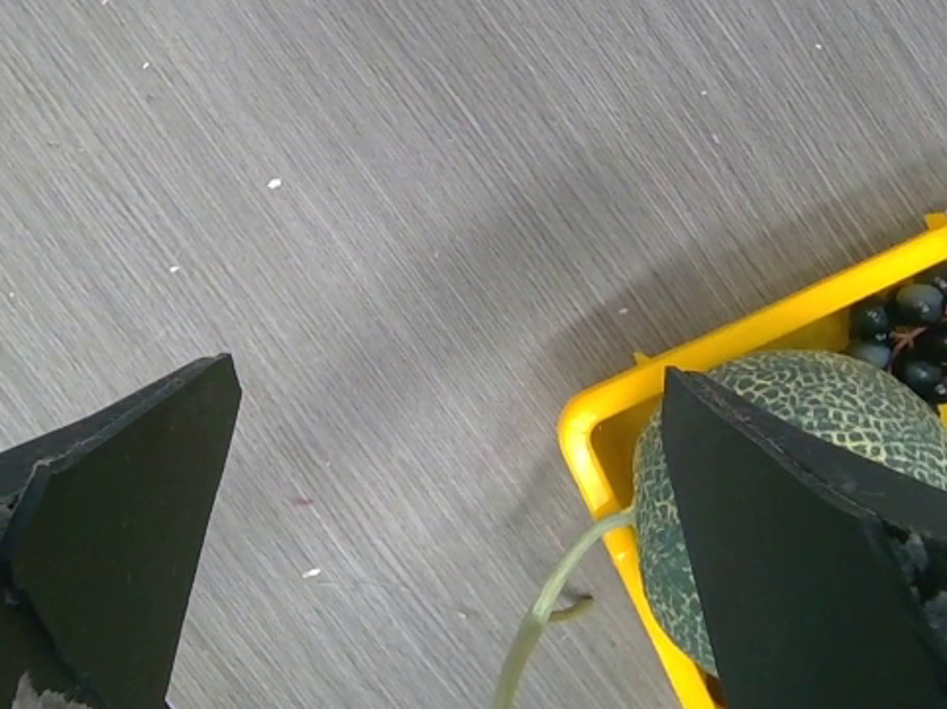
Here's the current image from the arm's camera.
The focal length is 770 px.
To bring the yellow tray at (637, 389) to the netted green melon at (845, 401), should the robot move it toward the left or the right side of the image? right
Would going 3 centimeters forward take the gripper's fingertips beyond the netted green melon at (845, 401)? no
